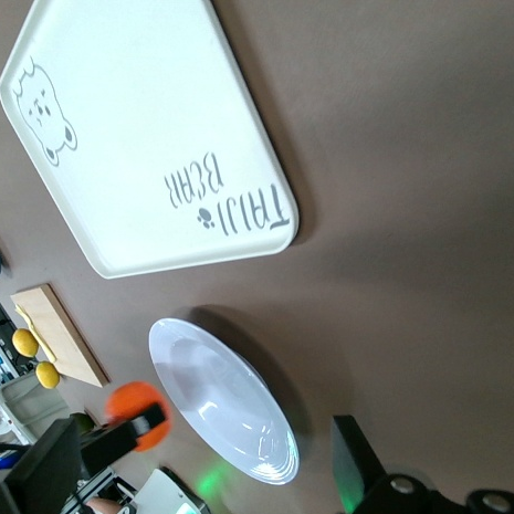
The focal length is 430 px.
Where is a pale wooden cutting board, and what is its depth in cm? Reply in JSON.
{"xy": [75, 362], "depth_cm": 93.5}
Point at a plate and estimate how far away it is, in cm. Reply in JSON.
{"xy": [218, 392], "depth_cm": 51.7}
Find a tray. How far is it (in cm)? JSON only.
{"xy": [127, 102], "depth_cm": 36.5}
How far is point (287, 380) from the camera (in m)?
0.414
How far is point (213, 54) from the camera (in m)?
0.278
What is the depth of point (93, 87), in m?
0.389
